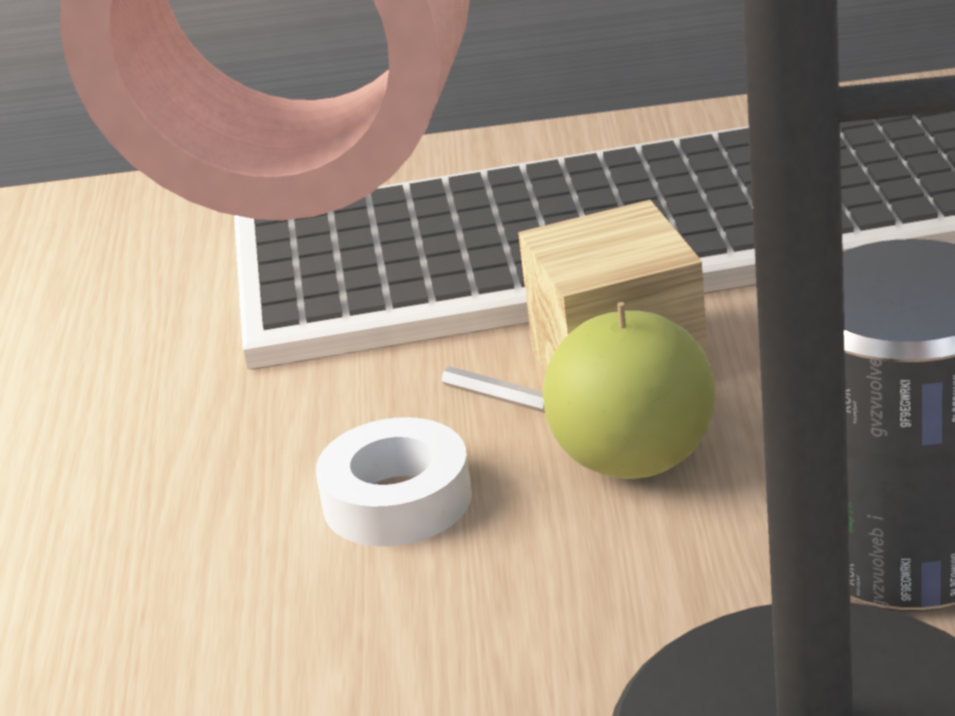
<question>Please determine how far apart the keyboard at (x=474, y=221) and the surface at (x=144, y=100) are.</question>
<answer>~15.4 inches.</answer>
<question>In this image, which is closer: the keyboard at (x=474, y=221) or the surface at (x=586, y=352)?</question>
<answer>The surface at (x=586, y=352).</answer>
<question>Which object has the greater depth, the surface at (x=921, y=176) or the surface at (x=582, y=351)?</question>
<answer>The surface at (x=921, y=176).</answer>
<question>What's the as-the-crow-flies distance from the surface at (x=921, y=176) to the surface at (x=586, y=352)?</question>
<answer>~9.7 inches.</answer>
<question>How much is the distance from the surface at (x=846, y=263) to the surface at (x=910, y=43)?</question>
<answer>~19.5 inches.</answer>
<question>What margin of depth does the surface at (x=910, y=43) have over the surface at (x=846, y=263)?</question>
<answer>~18.1 inches.</answer>
